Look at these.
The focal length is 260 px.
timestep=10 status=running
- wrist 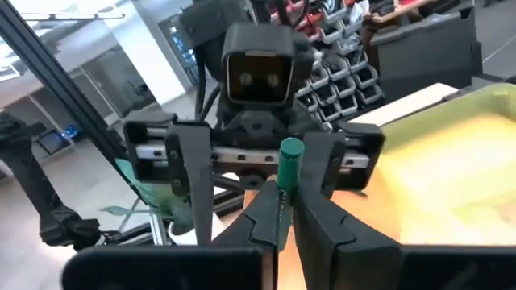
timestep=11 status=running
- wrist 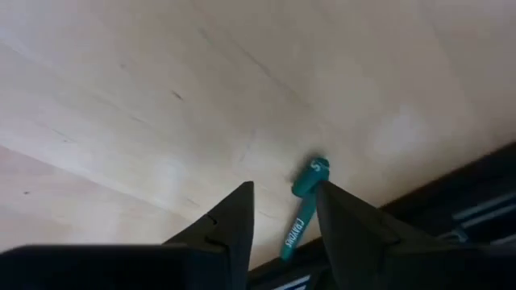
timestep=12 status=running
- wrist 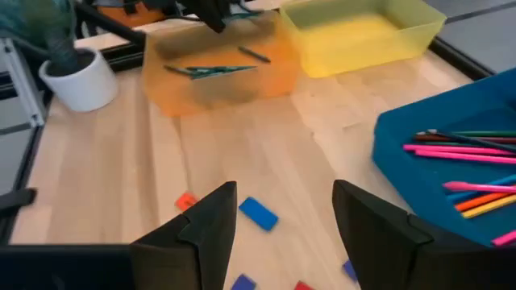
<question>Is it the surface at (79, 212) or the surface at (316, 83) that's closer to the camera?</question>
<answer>Closer: the surface at (79, 212)</answer>
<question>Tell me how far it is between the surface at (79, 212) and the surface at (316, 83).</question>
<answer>About 41.2 cm, straight-line.</answer>
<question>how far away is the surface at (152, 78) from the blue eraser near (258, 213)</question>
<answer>Just about 30.3 cm.</answer>
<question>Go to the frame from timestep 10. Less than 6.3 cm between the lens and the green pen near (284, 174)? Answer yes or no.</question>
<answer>No.</answer>
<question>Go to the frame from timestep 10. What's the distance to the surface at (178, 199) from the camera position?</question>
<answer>Approximately 47.7 cm.</answer>
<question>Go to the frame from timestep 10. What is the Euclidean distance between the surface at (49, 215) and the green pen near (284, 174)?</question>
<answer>74.0 cm</answer>
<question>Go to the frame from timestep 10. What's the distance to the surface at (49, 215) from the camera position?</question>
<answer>60.9 cm, roughly.</answer>
